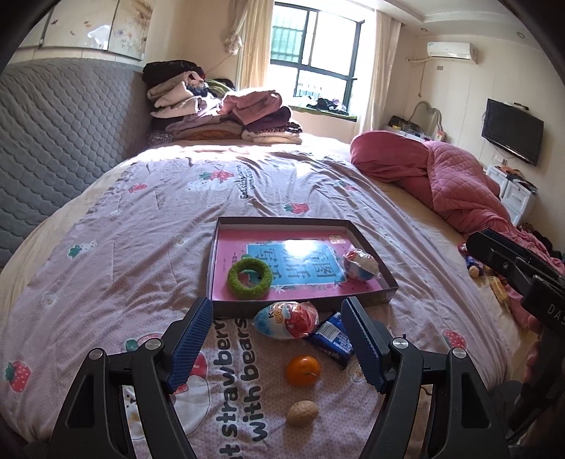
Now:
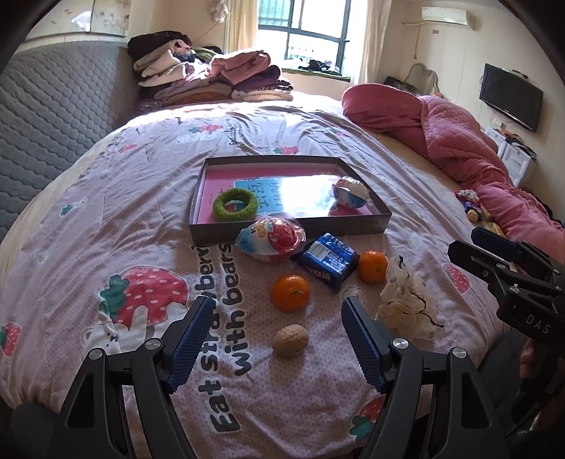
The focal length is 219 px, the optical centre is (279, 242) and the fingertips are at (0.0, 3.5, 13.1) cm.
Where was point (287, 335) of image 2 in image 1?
[300, 411]
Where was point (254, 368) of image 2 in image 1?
[270, 435]
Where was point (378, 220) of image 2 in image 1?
[385, 294]
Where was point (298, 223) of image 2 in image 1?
[312, 305]
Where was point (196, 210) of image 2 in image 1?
[211, 280]
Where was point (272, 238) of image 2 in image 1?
[289, 324]
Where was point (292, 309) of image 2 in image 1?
[304, 385]
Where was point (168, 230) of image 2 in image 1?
[182, 296]
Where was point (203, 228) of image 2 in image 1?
[220, 304]
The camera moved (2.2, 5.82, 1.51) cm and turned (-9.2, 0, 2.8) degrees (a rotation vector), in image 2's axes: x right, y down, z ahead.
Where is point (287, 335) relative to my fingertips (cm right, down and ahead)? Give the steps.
Same point in image 1: (300, 411)
Lens distortion: too large to triangulate
Estimated depth ≈ 18.1 cm
Right of the camera ≈ 0.7 cm
Down from the camera ≈ 8.3 cm
From the fingertips = (right, down, depth) − fingertips = (0.7, 8.3, 18.1) − (0.0, 3.5, 13.1) = (0.7, 4.8, 5.0) cm
Would closing now pinch that exact spot? no
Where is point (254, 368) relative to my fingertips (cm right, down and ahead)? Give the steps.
Same point in image 1: (270, 435)
Lens distortion: too large to triangulate
Estimated depth ≈ 17.5 cm
Right of the camera ≈ -2.2 cm
Down from the camera ≈ 11.6 cm
From the fingertips = (right, down, depth) − fingertips = (-2.2, 11.6, 17.5) − (0.0, 3.5, 13.1) = (-2.2, 8.1, 4.4) cm
Would closing now pinch that exact spot? no
